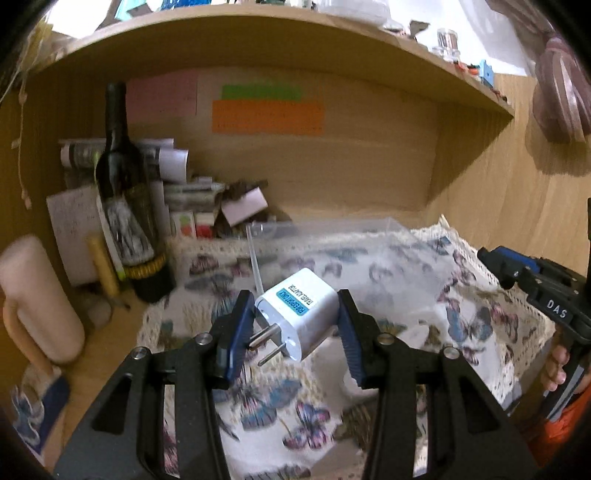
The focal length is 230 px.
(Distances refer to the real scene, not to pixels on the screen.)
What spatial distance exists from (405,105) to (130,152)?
20.57 inches

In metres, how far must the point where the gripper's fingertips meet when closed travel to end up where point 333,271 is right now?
0.242

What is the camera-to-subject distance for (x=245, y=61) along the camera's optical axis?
277 mm

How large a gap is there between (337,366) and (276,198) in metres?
0.334

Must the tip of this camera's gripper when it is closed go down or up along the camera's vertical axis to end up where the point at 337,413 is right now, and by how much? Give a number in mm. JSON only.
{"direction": "down", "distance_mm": 130}

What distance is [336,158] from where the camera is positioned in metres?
0.438

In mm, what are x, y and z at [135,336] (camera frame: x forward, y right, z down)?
(214, -203, 125)

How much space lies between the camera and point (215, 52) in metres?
0.222

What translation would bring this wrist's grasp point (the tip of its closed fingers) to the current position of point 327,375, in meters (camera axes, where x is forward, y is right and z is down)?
(0.072, 0.034, 0.107)

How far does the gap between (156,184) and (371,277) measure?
352 mm

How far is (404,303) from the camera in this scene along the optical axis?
29.7cm

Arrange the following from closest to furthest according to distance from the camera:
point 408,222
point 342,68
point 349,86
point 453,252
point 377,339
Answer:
point 377,339
point 342,68
point 349,86
point 453,252
point 408,222

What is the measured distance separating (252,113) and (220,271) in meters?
0.279

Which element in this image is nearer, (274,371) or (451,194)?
(274,371)

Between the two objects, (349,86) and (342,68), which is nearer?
(342,68)

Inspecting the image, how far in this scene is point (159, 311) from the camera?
0.250 m

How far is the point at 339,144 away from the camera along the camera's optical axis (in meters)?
0.424

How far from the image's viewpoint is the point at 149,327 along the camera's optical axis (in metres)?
0.226

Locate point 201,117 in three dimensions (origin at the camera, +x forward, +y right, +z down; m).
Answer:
(0.338, -0.168, -0.215)

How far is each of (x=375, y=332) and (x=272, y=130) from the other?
0.391 meters

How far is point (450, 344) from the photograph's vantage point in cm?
22.7

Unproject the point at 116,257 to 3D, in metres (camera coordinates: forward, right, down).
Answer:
(0.255, -0.263, 0.028)

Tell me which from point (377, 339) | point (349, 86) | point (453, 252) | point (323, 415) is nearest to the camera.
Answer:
point (377, 339)

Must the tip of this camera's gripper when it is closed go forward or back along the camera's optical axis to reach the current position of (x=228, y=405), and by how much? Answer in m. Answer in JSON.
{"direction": "forward", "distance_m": 0.031}

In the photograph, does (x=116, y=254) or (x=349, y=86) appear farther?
(x=349, y=86)

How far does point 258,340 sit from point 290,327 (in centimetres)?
1.6

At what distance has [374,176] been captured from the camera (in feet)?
1.564
